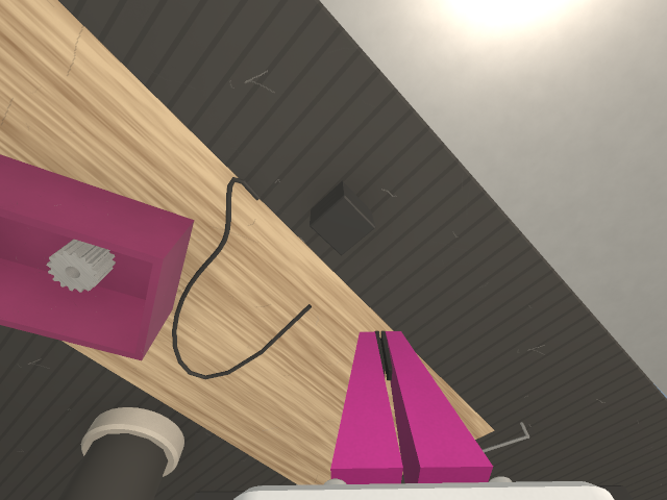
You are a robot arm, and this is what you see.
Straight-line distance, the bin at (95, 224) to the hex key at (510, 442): 42.2 cm.
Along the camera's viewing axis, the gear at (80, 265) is 23.6 cm out.
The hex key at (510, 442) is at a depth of 37.5 cm.
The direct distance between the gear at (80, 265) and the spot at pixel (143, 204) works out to 5.6 cm.
